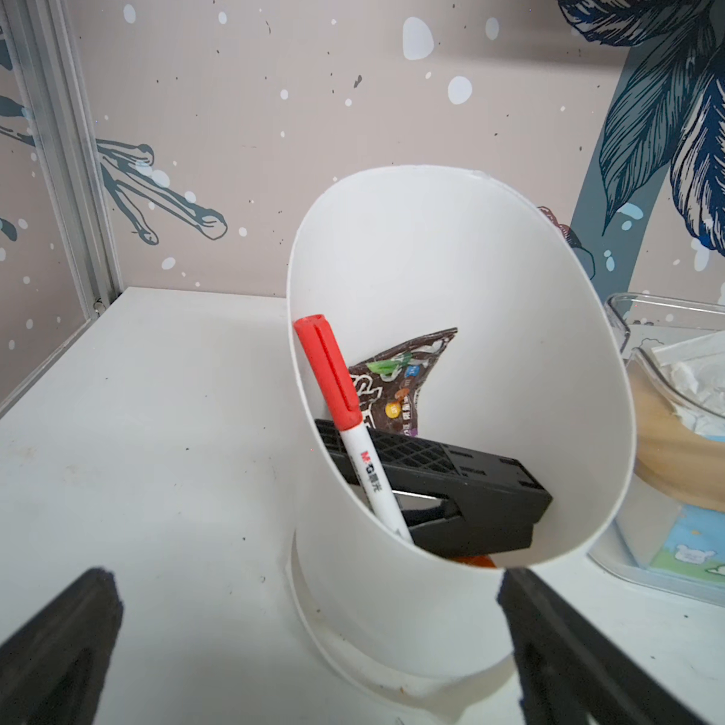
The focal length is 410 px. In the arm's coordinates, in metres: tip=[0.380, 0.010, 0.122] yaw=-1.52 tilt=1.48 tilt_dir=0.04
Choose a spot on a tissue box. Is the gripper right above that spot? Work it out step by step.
Tissue box: pixel (707, 557)
Going straight down, the gripper lands: below the picture
Offset right in the picture ~ 0.199 m
Offset up in the picture ~ 0.065 m
Picture right, in the arm's axes = (cos(yaw), sin(yaw)) = (cos(-1.52), sin(-1.52)) = (0.051, -0.999)
Picture up, in the arm's axes = (-sin(yaw), cos(yaw)) = (0.999, 0.051)
Move = offset right * picture right + offset up * picture up = 0.199 * (0.051, -0.999) + 0.065 * (0.999, 0.051) = (0.075, -0.195) m
New position = tip + move = (0.380, 0.010) + (0.075, -0.195) = (0.455, -0.185) m
Length of the move = sqrt(0.075**2 + (-0.195)**2) = 0.209 m
Lined up (within 0.02 m)? 0.209 >= 0.02, so no
